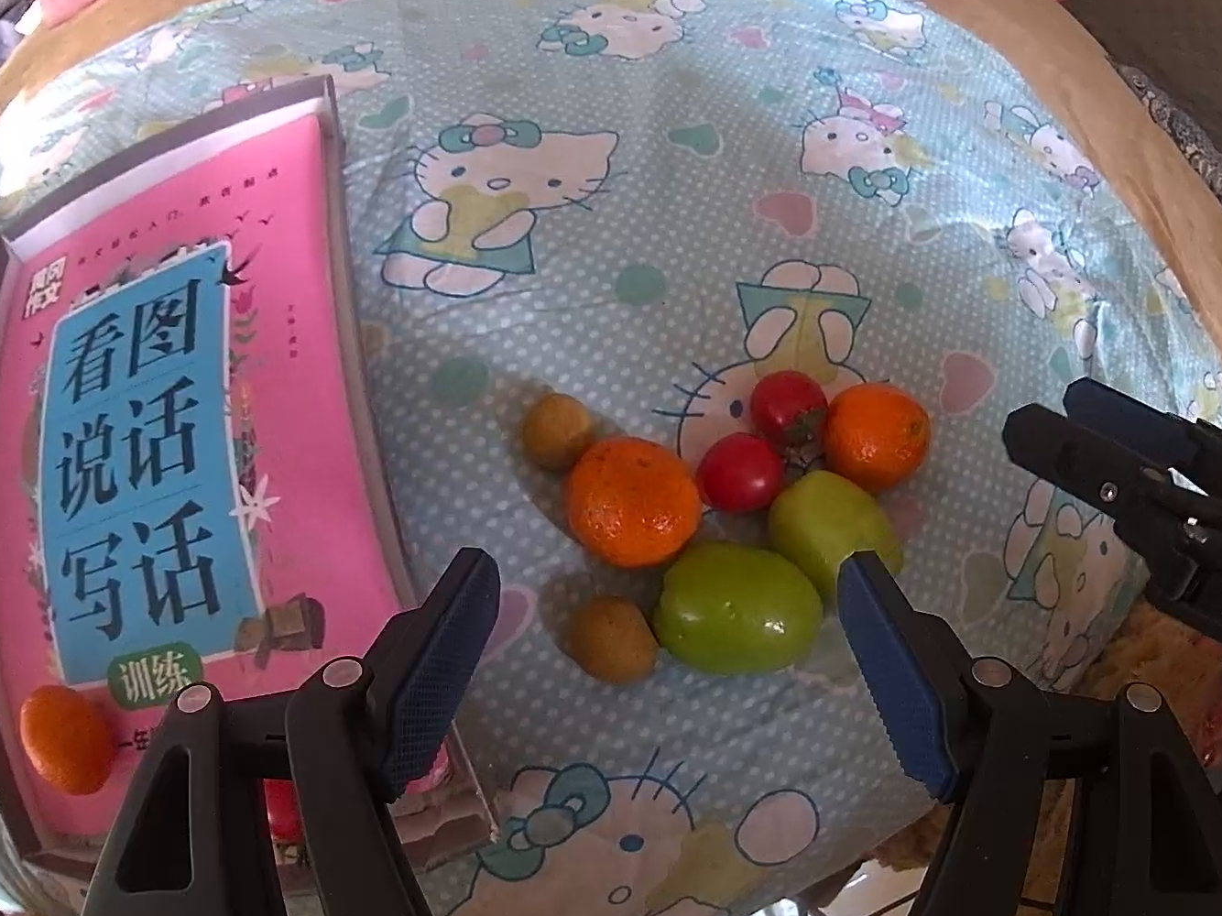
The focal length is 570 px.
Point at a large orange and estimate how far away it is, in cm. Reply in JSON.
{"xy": [631, 495], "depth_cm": 16.2}
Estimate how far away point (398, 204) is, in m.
0.211
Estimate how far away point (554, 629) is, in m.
0.167
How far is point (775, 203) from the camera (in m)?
0.262
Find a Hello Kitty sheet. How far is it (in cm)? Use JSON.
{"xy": [641, 177], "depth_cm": 24.5}
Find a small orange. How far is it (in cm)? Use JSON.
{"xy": [876, 437], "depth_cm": 19.3}
